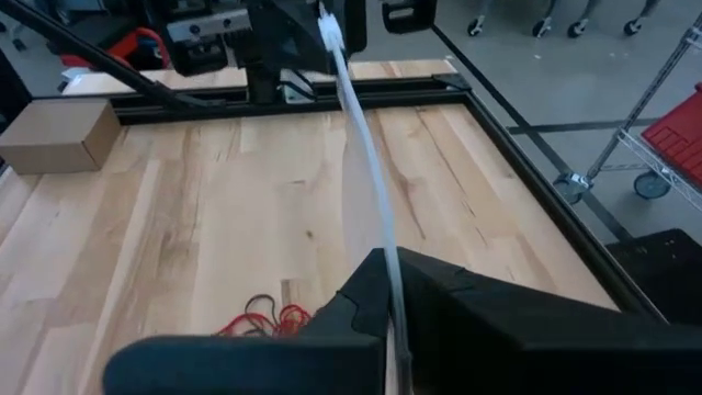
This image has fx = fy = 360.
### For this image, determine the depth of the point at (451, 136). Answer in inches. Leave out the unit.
23.3

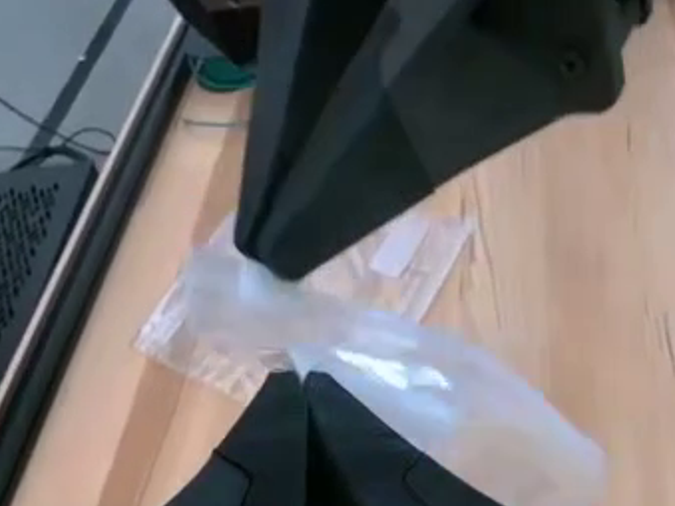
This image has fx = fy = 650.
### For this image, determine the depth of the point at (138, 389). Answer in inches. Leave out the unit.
14.0

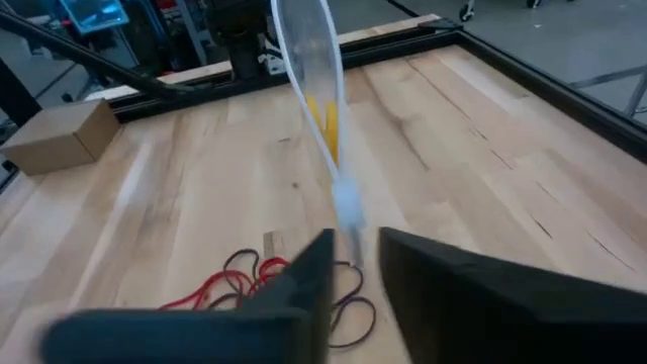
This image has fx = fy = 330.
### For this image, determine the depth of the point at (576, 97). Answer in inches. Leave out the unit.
14.4

